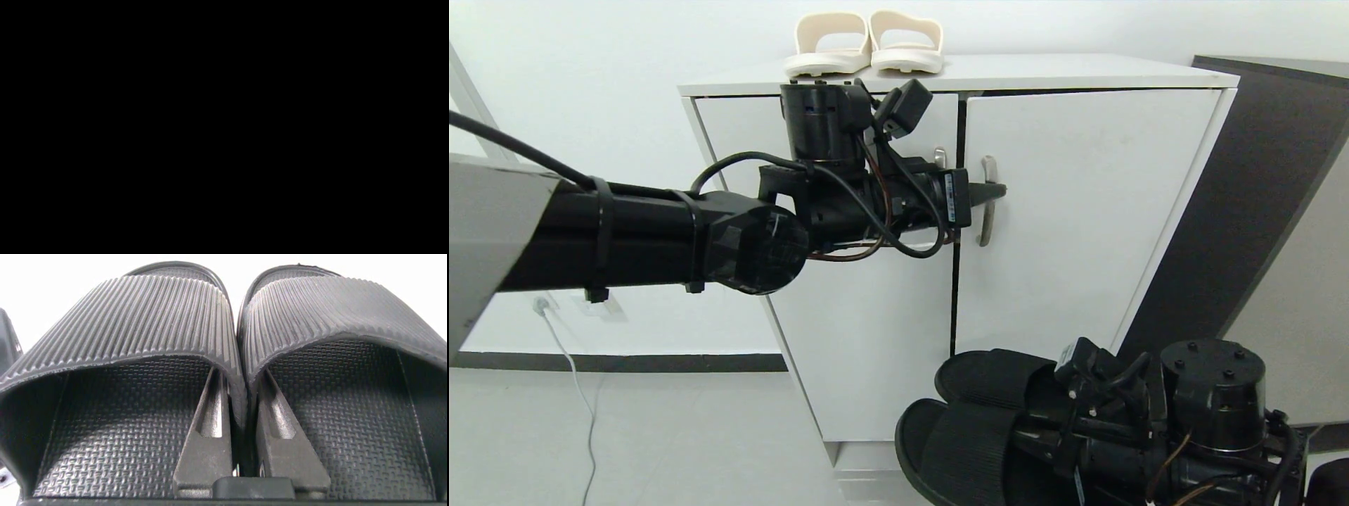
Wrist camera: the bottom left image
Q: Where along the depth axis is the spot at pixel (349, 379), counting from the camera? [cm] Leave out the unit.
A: 12.8
